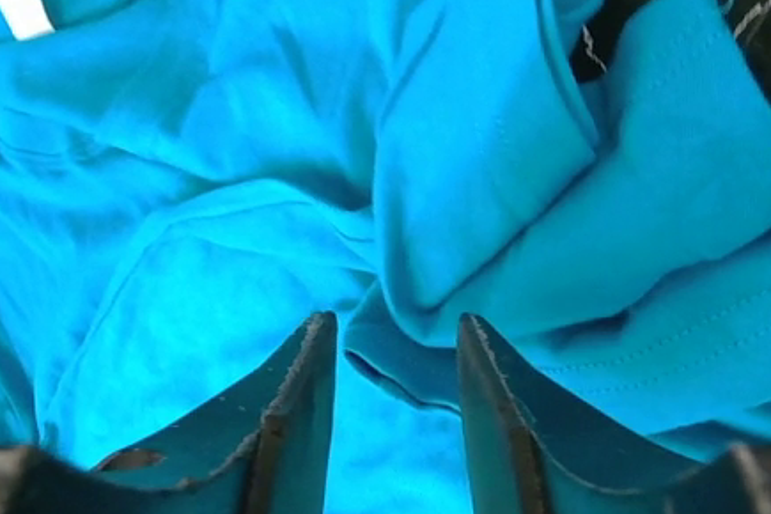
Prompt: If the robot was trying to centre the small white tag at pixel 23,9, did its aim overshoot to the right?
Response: Yes.

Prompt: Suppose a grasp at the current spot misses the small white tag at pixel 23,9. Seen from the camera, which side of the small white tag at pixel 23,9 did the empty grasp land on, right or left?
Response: Right.

